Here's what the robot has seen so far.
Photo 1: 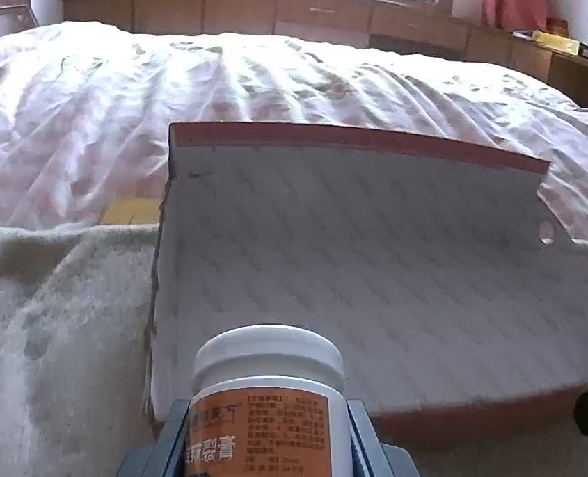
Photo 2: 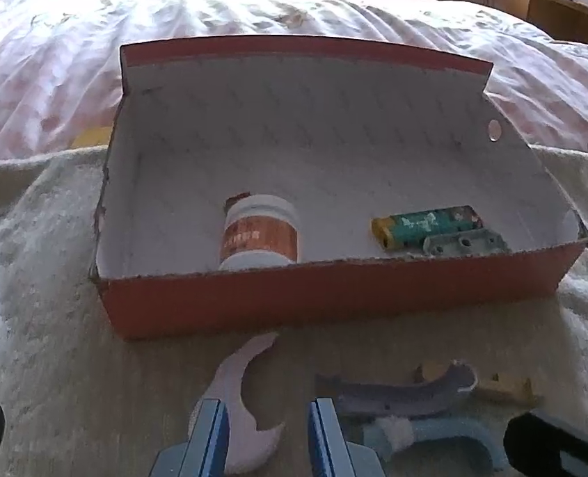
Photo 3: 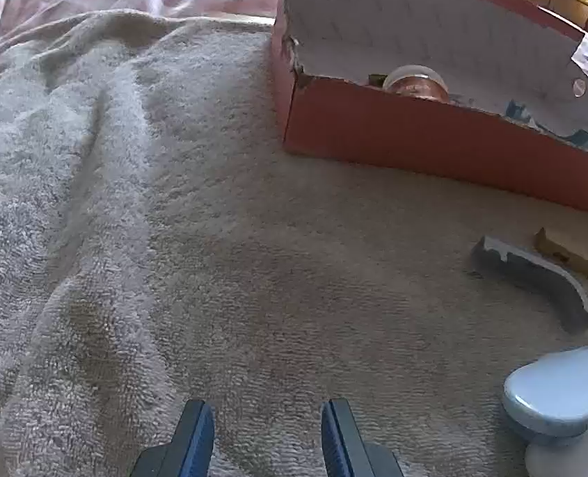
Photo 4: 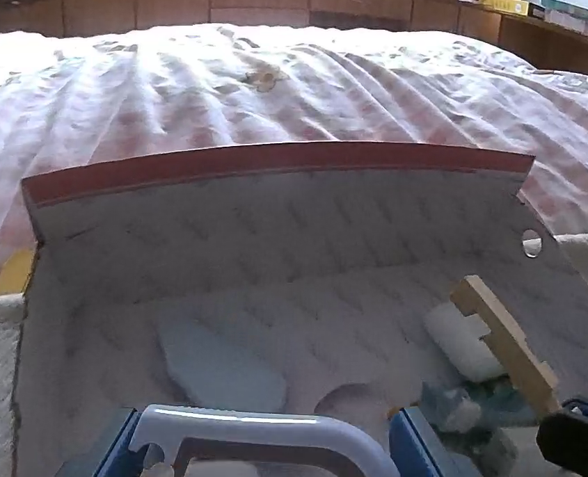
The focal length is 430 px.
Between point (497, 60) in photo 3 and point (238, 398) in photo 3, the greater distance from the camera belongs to point (497, 60) in photo 3.
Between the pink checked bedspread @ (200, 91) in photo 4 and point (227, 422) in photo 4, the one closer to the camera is point (227, 422) in photo 4.
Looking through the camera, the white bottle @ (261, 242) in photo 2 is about 197 millimeters away.
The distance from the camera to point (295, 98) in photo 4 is 418 millimeters.
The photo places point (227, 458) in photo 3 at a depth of 121 millimeters.
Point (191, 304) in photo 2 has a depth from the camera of 186 millimeters.
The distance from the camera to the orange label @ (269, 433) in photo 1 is 79 millimeters.
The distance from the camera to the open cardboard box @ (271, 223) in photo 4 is 219 millimeters.
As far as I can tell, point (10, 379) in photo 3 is 118 millimeters from the camera.
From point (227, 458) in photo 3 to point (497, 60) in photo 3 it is 386 millimeters.
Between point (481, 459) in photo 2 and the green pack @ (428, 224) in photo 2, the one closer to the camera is point (481, 459) in photo 2.
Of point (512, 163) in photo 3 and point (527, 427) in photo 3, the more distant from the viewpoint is point (512, 163) in photo 3.
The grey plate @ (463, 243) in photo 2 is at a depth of 259 millimeters.
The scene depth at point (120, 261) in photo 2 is 213 millimeters.
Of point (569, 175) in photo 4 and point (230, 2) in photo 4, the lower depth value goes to point (569, 175) in photo 4.
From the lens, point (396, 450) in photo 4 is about 101 millimeters away.
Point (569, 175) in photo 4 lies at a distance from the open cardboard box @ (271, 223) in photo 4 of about 352 millimeters.
